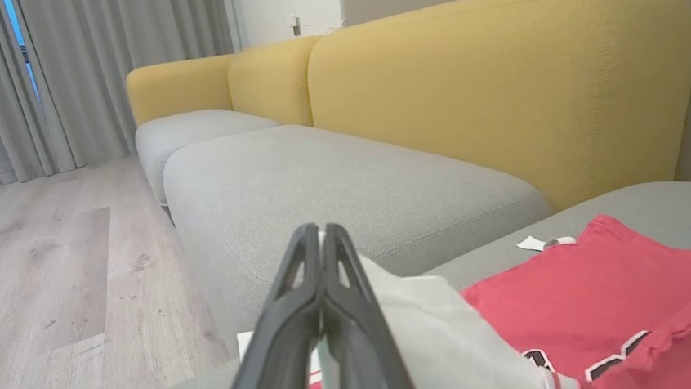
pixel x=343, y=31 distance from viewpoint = 138 cm.
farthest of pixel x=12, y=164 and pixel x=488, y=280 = Pixel x=12, y=164.
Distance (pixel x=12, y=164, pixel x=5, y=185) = 16 cm.
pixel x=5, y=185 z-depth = 269 cm.
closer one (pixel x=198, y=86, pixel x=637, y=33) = Pixel x=637, y=33.
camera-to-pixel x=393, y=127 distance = 113 cm.
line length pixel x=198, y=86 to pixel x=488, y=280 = 243 cm.
